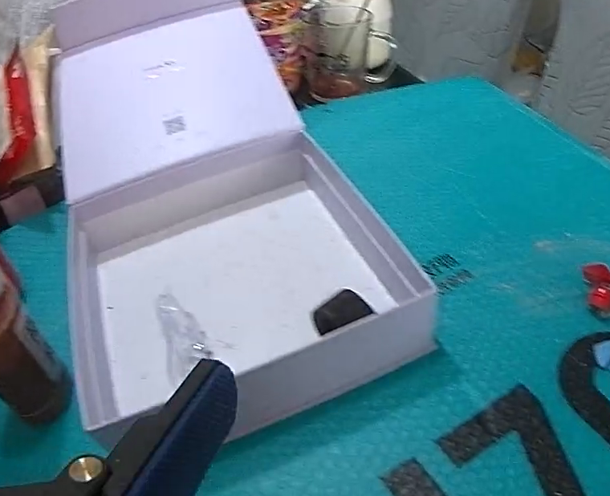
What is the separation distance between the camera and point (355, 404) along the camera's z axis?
0.295 m

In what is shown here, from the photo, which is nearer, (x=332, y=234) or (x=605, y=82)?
(x=332, y=234)

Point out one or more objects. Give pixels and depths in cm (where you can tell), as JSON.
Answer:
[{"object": "teal mat", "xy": [493, 194], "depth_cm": 42.3}, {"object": "clear clip", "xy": [184, 331]}, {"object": "open white box", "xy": [266, 314], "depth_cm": 35.6}]

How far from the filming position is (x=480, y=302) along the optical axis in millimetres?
337

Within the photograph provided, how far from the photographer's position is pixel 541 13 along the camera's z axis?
1837mm

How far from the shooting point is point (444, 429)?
0.272 m

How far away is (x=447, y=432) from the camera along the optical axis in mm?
271

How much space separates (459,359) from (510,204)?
0.175 meters

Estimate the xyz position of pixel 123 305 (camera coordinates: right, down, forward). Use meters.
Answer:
(-0.148, 0.046, 0.378)

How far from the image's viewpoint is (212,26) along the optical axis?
0.501 meters

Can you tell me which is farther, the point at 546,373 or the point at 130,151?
the point at 130,151

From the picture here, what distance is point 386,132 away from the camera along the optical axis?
20.00 inches

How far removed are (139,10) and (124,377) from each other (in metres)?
0.391

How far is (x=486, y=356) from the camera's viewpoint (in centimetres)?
30.4

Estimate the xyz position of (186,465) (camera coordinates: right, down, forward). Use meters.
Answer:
(-0.026, 0.043, 0.091)

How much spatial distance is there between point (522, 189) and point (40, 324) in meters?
0.448

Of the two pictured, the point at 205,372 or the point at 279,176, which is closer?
the point at 205,372
